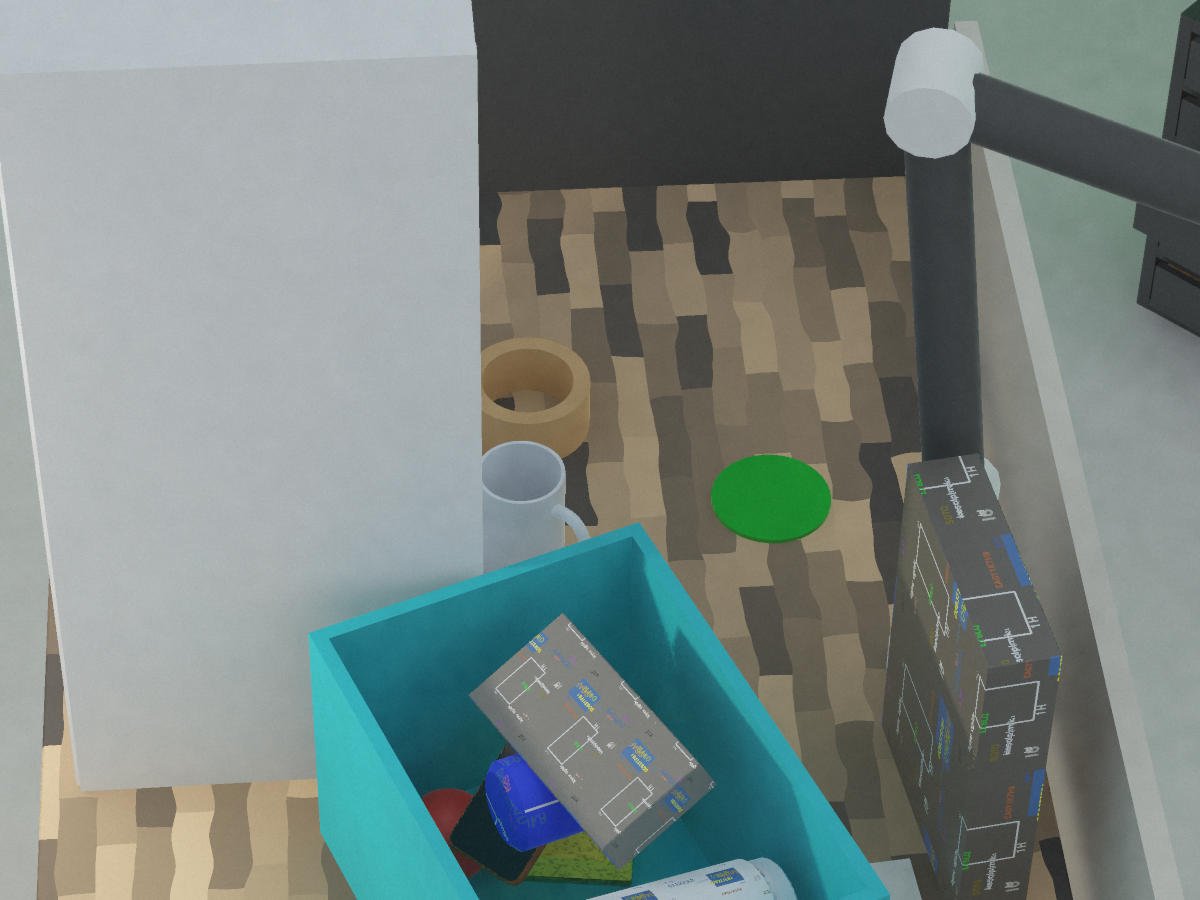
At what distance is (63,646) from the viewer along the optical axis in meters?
2.723

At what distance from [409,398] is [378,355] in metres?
0.046

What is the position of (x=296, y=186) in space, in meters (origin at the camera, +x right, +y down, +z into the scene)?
(-0.196, -0.171, 2.436)

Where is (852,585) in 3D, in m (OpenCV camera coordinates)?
(0.201, 0.108, 3.000)

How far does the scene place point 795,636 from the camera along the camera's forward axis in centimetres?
296.0

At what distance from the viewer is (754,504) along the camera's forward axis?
305.7 cm

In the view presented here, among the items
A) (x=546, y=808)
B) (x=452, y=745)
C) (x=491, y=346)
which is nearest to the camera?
(x=546, y=808)

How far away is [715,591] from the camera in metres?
2.993

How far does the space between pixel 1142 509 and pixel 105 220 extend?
2095mm

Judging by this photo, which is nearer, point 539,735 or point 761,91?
point 539,735

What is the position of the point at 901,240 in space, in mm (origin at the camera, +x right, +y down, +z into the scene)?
(264, -183, 3295)

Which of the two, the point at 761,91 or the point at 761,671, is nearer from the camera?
the point at 761,671

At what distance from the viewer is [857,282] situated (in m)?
3.256

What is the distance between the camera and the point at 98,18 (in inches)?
94.22

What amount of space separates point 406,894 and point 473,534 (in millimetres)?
259

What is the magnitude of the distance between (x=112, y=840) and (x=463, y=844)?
0.915 ft

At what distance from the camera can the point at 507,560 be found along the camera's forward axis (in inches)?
116.65

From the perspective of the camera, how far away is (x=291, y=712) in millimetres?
2794

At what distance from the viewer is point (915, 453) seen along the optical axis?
10.194 feet

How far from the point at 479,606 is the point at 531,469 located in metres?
0.296

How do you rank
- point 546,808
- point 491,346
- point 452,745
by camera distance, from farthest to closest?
1. point 491,346
2. point 452,745
3. point 546,808

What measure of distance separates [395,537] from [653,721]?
232mm
